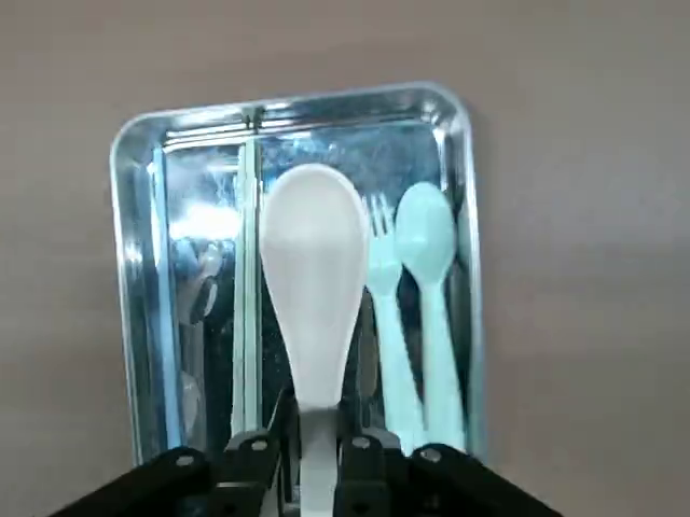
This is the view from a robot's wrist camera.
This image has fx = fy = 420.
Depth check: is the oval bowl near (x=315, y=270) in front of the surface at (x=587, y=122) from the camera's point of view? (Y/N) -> Y
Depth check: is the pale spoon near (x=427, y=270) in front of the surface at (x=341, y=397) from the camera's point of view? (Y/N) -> N
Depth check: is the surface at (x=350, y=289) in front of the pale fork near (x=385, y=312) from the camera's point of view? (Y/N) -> Y
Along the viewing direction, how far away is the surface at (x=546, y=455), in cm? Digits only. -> 23.2
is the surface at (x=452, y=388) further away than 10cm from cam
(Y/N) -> Y
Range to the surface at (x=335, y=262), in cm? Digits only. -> 14.5
